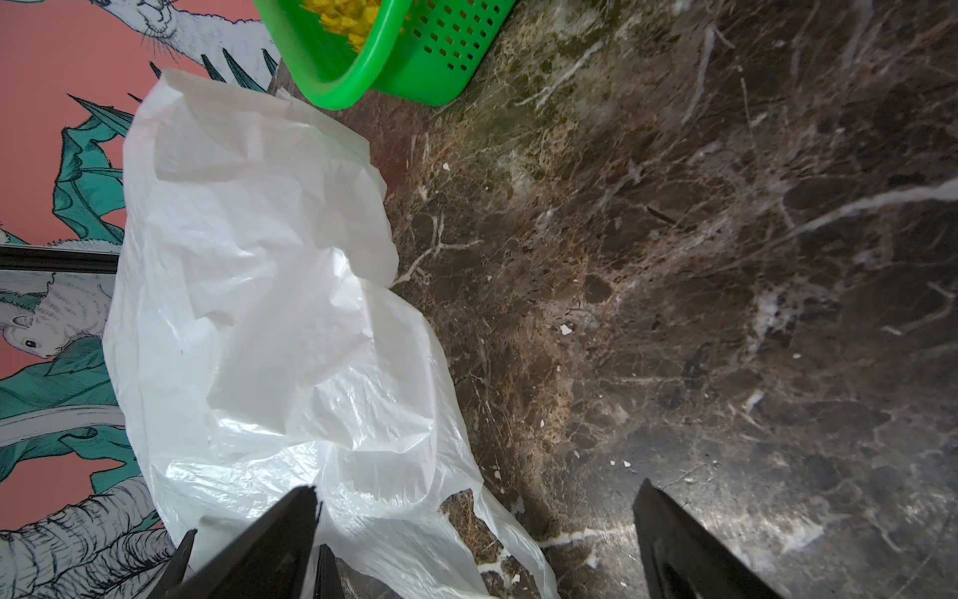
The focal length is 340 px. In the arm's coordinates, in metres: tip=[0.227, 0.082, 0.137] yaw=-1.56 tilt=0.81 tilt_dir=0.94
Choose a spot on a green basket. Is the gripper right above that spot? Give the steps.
Green basket: pixel (430, 38)
Spot straight below the gripper: (620, 400)
Gap right in the picture ≈ -0.094 m
Gap up in the picture ≈ 0.201 m
Picture right, in the arm's axes = (cos(yaw), sin(yaw)) = (cos(-1.56), sin(-1.56)) = (0.011, -1.000)
Picture up, in the arm's axes = (-sin(yaw), cos(yaw)) = (1.000, 0.011)
Move = gap right * picture right + gap up * picture up = -0.094 * (0.011, -1.000) + 0.201 * (1.000, 0.011) = (0.200, 0.096) m
New position = tip + move = (0.227, 0.082) + (0.200, 0.096) = (0.427, 0.178) m
Distance to move = sqrt(0.200^2 + 0.096^2) = 0.222 m
Lined up (within 0.02 m)? 0.222 >= 0.02, so no
